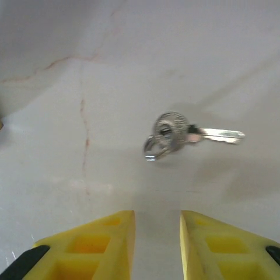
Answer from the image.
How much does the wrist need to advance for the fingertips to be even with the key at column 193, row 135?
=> 13 mm
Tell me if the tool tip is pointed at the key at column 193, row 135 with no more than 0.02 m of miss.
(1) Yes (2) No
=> 2
